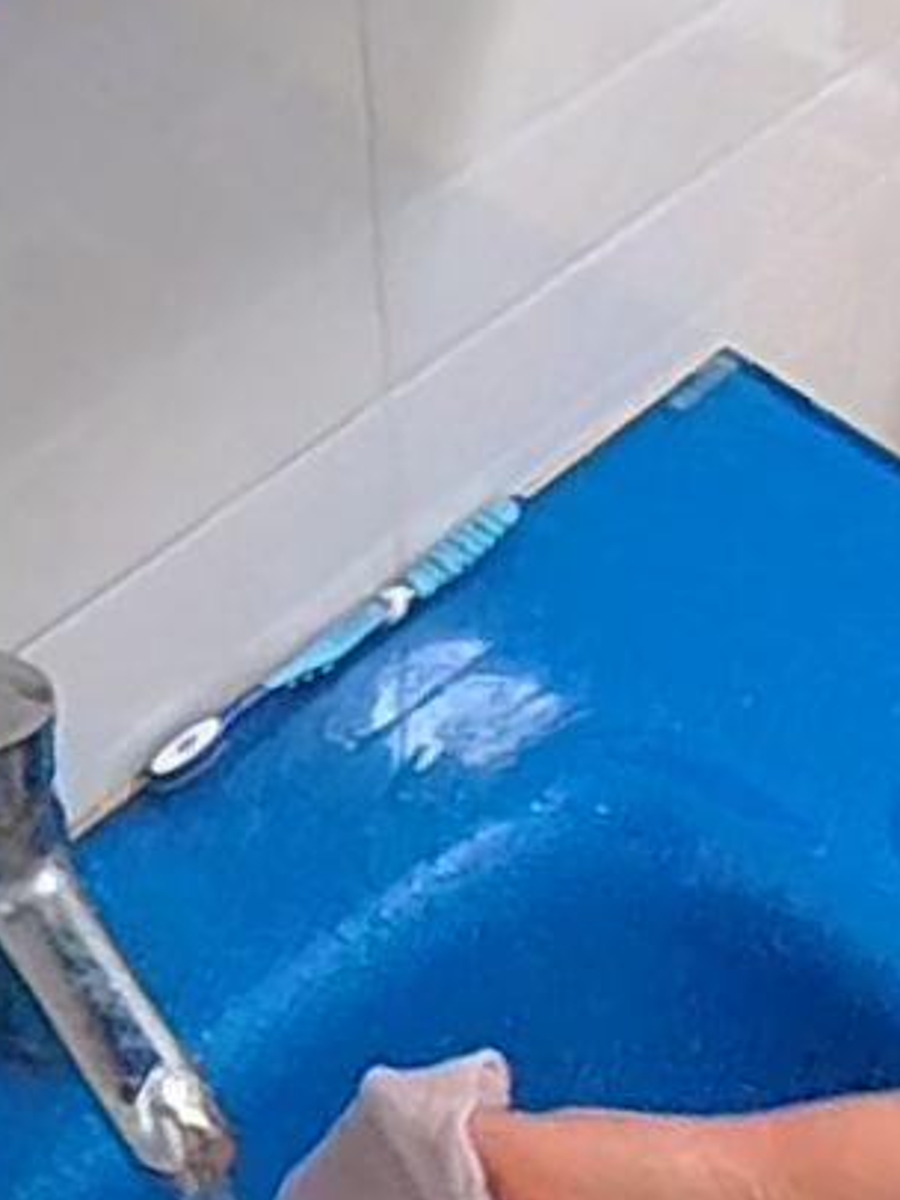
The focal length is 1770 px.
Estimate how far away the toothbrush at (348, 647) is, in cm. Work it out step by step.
Edges: (144, 789), (523, 502)
Real size parallel to the image plane ≈ 18.1 cm
Size in pixels = √((523 − 144)² + (789 − 502)²) = 475 px
Distance from the camera = focal length × real size ÷ size in pixels = 1770 × 18.1 ÷ 475 = 67.4 cm
